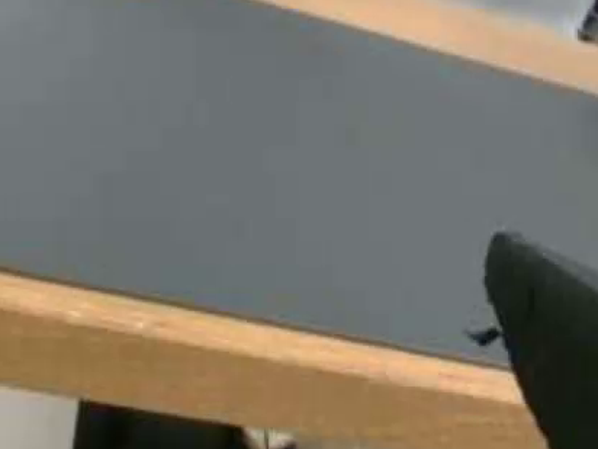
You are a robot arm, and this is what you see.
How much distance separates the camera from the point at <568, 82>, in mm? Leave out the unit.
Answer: 723
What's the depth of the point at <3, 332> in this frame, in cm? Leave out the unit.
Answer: 22.7
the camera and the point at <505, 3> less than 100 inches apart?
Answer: No
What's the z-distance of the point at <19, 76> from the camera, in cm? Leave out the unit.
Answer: 33.9
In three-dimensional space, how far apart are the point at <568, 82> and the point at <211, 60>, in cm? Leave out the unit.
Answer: 41.2
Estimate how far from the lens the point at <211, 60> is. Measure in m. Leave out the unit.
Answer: 0.444
